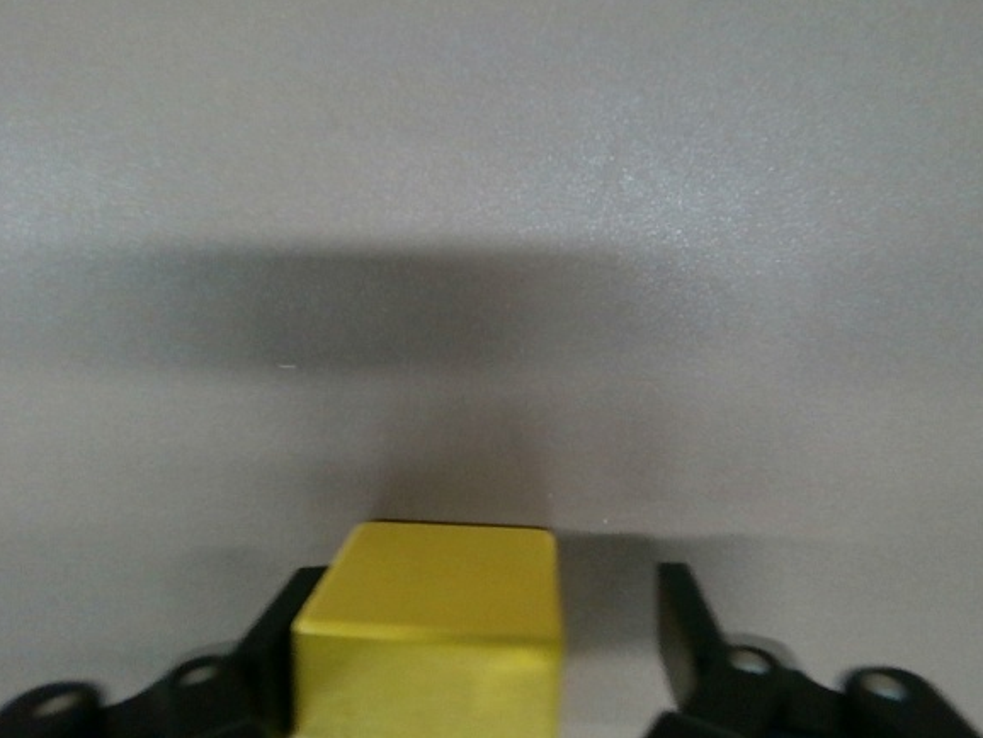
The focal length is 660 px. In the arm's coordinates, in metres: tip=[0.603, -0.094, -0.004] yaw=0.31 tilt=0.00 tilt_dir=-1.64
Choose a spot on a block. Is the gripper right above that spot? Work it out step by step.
Block: pixel (436, 616)
Spot straight below the gripper: (494, 585)
Offset right in the image ≈ -0.008 m
Offset up in the image ≈ 0.015 m, ignoring height (the point only appears below the landing spot because of the viewpoint)
Image right, in the arm's axes = (cos(yaw), sin(yaw)) = (cos(0.31), sin(0.31)) = (0.952, 0.305)
Image up, in the arm's axes = (-sin(yaw), cos(yaw)) = (-0.305, 0.952)
Move = offset right × image right + offset up × image up = -0.008 × (0.952, 0.305) + 0.015 × (-0.305, 0.952) = (-0.012, 0.012) m
Target = tip + move = (0.603, -0.094) + (-0.012, 0.012) = (0.591, -0.082) m
Length of the move = √((-0.012)² + 0.012²) = 0.017 m
Lined up (within 0.02 m)? 0.017 < 0.02, so yes
